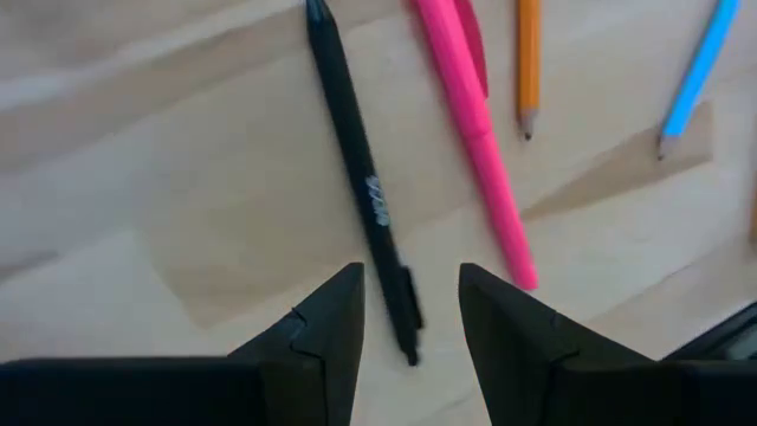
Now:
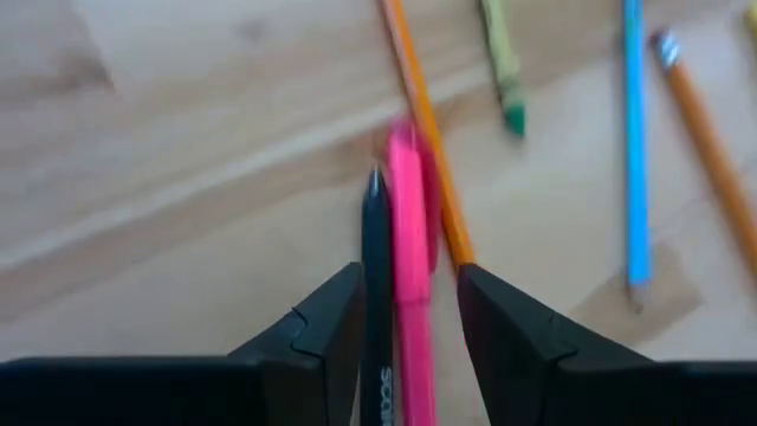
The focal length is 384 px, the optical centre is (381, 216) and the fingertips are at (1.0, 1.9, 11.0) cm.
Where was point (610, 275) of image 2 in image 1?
[647, 126]
